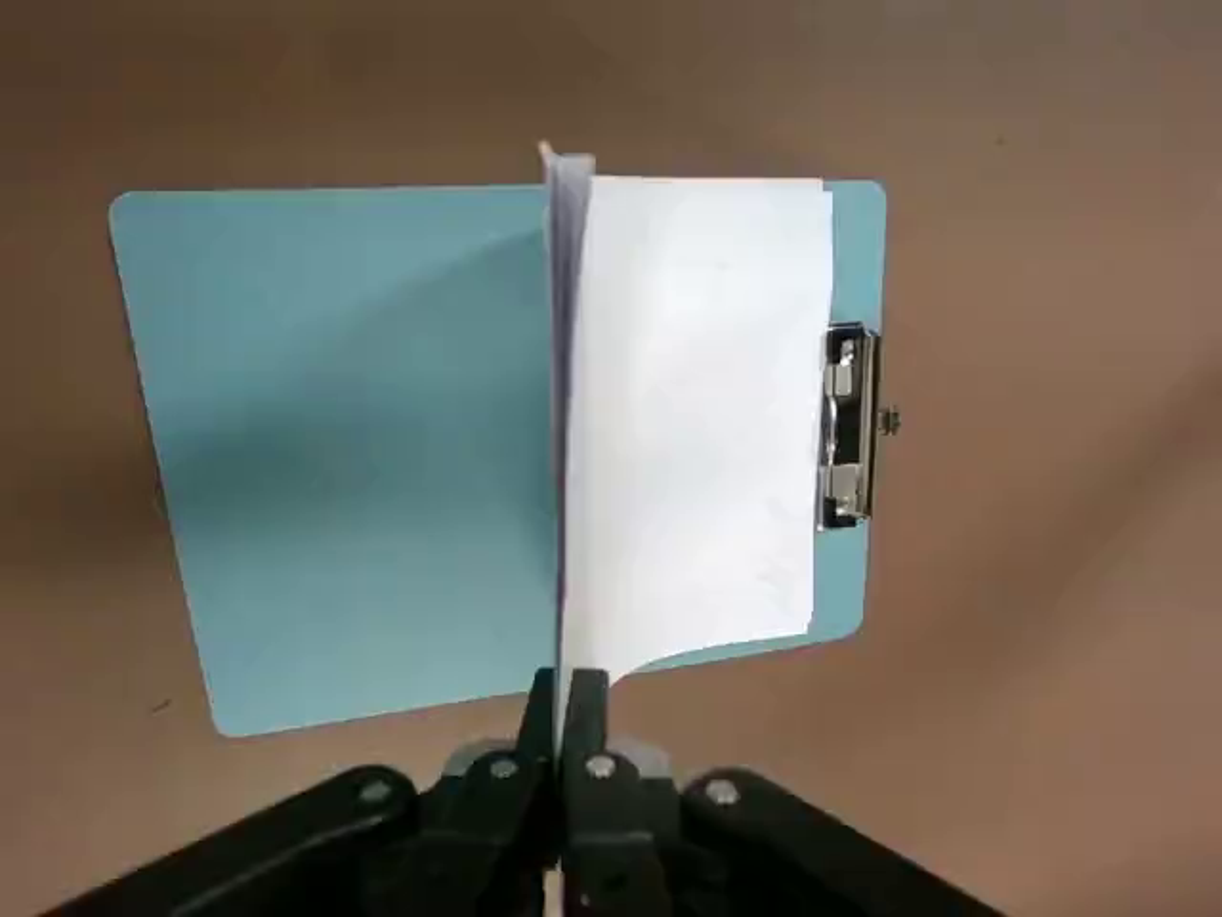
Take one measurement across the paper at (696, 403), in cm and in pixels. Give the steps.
Physical span ≈ 21.4 cm
Edge pixels: (686, 649), (707, 180)
Span in the image = √((707 - 686)² + (649 - 180)²) = 469 px
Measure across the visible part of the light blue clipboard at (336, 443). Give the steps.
Physical span ≈ 22.3 cm
Edge pixels: (327, 190), (347, 719)
Span in the image = √((347 - 327)² + (719 - 190)²) = 529 px
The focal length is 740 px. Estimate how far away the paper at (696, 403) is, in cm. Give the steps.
Distance from the camera = focal length × physical span / span in the image = 740 × 21.4 / 469 = 33.8 cm
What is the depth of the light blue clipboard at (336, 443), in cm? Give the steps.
Distance from the camera = focal length × physical span / span in the image = 740 × 22.3 / 529 = 31.2 cm
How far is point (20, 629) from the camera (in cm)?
28.8
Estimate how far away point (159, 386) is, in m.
0.279
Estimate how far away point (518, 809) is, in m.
0.101
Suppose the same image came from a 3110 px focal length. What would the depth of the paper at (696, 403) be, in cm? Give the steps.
Distance from the camera = focal length × physical span / span in the image = 3110 × 21.4 / 469 = 141.9 cm
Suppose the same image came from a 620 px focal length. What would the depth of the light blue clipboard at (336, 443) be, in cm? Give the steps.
Distance from the camera = focal length × physical span / span in the image = 620 × 22.3 / 529 = 26.1 cm
